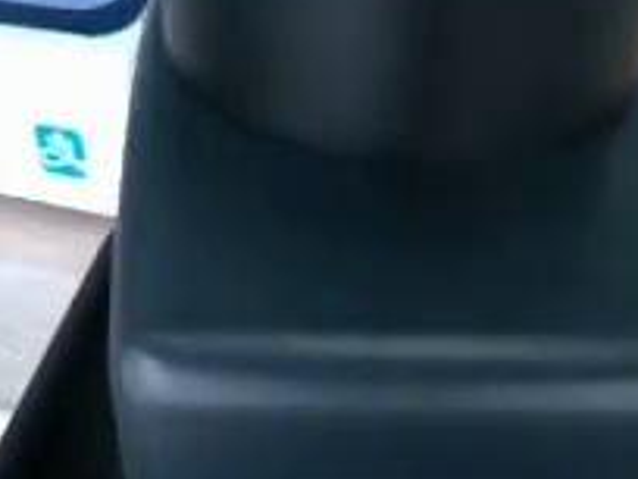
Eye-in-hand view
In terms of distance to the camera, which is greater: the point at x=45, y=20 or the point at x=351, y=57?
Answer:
The point at x=45, y=20
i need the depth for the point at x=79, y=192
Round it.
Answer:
0.31 m
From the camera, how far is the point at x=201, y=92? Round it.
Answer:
0.07 m
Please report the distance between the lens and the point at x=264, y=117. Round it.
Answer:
0.07 m
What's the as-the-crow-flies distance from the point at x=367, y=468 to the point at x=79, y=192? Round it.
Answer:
0.27 m
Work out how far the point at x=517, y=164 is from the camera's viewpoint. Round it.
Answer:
0.07 m
